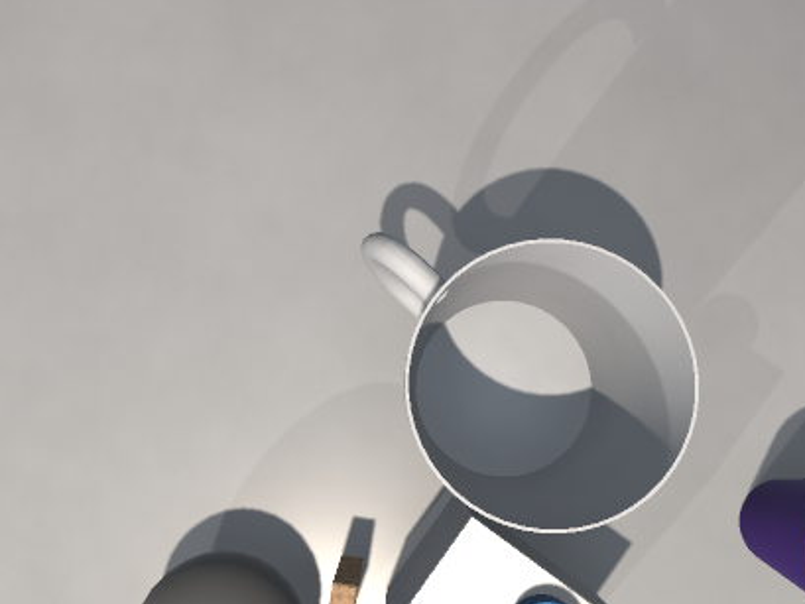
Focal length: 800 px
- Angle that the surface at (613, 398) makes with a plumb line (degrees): 5
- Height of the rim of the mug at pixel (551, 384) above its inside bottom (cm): 11
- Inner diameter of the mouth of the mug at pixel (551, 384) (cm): 9
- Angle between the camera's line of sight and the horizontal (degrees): 83
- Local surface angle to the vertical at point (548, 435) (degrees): 90
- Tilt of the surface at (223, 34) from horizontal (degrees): 0
